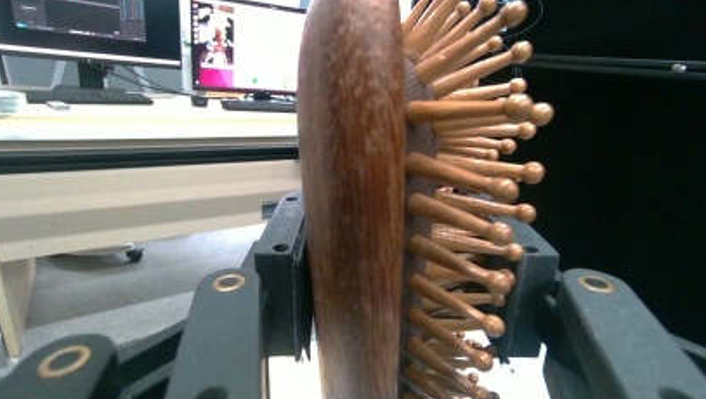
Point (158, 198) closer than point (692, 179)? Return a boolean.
False
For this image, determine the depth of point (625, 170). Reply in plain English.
The camera is 41.1 inches from point (625, 170).
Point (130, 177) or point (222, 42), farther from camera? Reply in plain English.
Point (222, 42) is farther.
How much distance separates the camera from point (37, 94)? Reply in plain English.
Its depth is about 45.4 inches.
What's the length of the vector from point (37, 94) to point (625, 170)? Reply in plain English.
Approximately 69.7 inches.
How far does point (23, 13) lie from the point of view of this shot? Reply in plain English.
46.2 inches from the camera.
